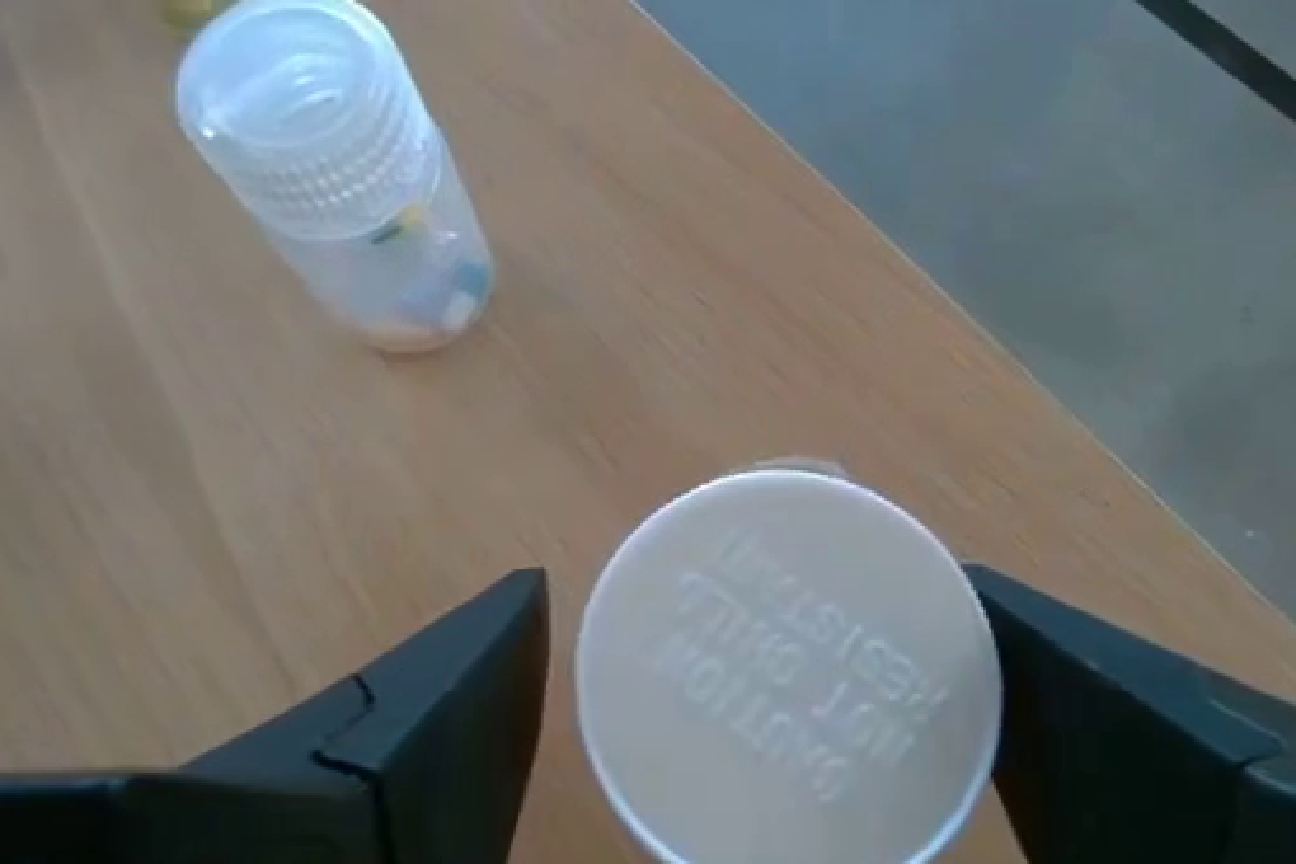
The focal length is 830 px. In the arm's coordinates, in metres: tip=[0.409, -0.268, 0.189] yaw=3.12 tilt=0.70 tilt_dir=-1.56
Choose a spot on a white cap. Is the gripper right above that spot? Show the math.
White cap: pixel (786, 661)
Spot straight below the gripper: (761, 599)
Gap right in the image ≈ 0.001 m
Gap up in the image ≈ -0.010 m
Image right, in the arm's axes = (cos(yaw), sin(yaw)) = (cos(3.12), sin(3.12)) = (-1.000, 0.022)
Image up, in the arm's axes = (-sin(yaw), cos(yaw)) = (-0.022, -1.000)
Move = gap right · image right + gap up · image up = 0.001 · (-1.000, 0.022) + (-0.010) · (-0.022, -1.000) = (-0.001, 0.010) m
New position = tip + move = (0.409, -0.268) + (-0.001, 0.010) = (0.408, -0.258) m
Distance to move = √((-0.001)² + 0.010²) = 0.010 m
Lined up (within 0.02 m)? 0.010 < 0.02, so yes
